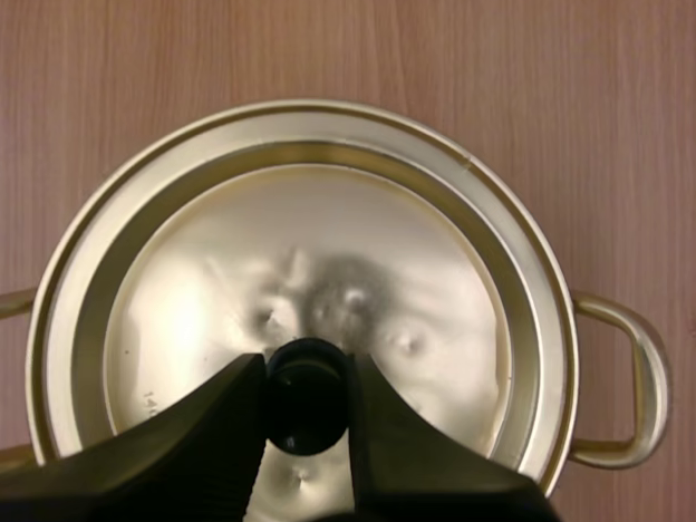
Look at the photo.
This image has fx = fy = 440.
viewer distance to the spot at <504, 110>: 21.1 cm
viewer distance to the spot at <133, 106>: 20.5 cm
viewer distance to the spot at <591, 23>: 21.2 cm
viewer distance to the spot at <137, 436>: 7.3 cm
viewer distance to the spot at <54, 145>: 20.4 cm
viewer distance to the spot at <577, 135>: 21.3 cm
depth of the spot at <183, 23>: 20.5 cm
